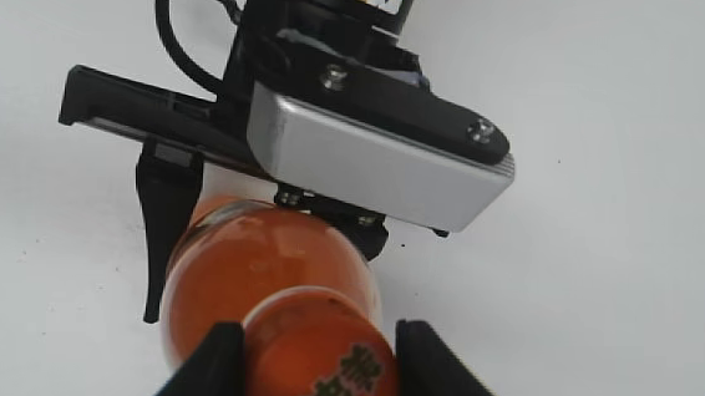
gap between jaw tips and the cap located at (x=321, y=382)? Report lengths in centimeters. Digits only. 1.2
